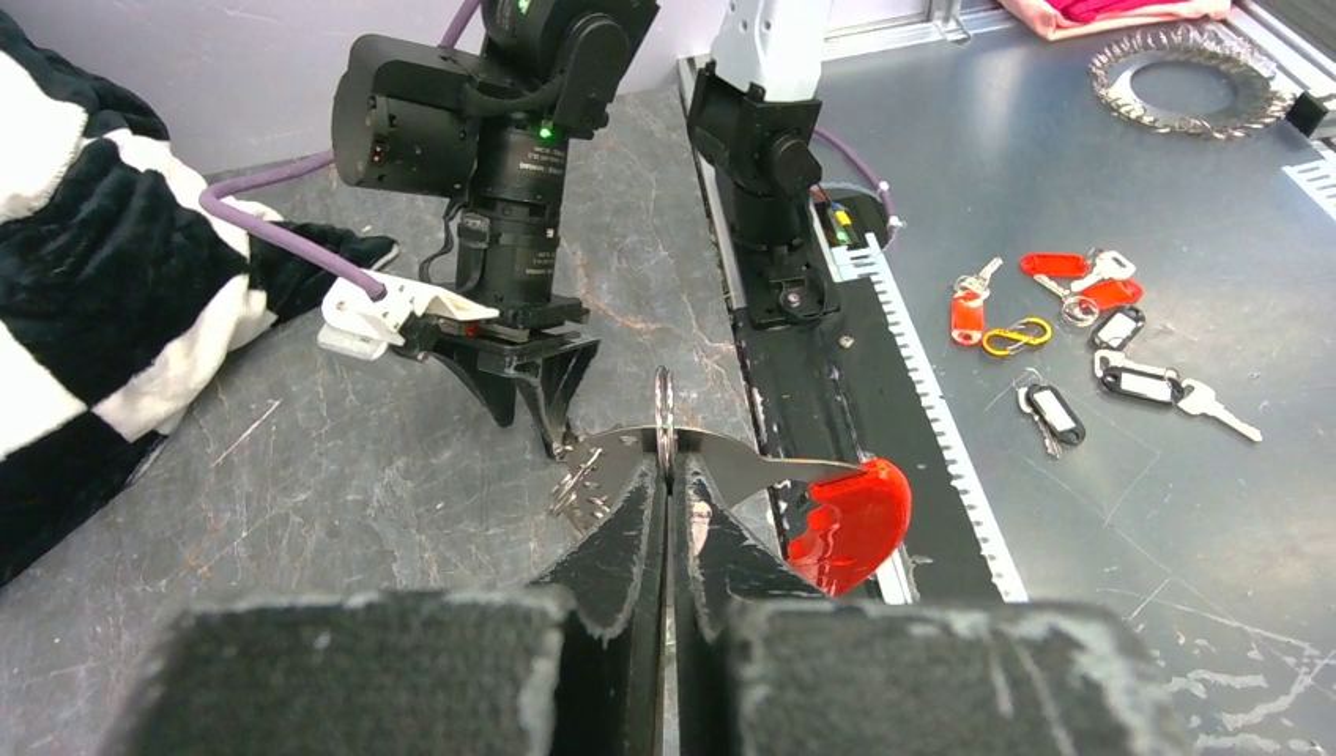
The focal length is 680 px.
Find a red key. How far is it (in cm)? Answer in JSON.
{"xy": [1054, 263], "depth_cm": 52.3}
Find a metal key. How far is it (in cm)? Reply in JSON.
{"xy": [1199, 402], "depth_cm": 43.9}
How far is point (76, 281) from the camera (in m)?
0.448
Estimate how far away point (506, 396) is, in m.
0.458
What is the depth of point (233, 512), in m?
0.489
